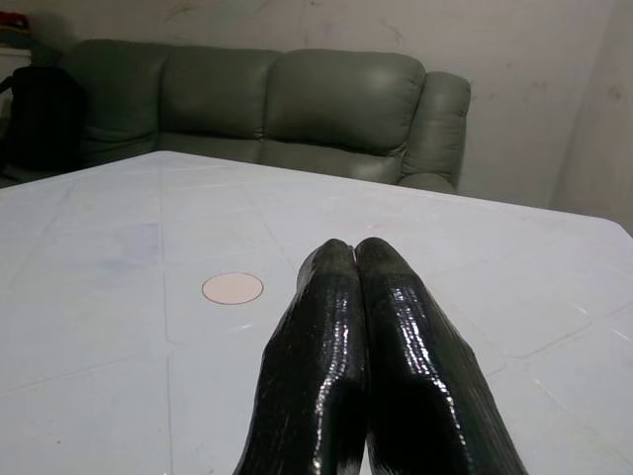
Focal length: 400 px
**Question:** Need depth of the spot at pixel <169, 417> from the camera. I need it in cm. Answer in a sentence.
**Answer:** It's roughly 20.5 cm from the lens.

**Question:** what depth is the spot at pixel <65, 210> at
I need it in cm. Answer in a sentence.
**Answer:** The camera is 45.3 cm from the spot at pixel <65, 210>.

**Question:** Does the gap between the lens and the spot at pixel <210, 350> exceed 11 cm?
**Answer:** yep

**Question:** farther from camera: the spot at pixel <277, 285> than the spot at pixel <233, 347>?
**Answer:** yep

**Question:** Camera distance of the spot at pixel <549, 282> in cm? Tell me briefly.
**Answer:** Depth: 38.2 cm.

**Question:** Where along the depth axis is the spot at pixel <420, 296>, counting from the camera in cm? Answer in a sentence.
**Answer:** That's 6.9 cm.

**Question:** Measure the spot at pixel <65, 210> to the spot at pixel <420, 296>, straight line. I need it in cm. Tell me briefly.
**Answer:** Roughly 49.1 cm in a straight line.

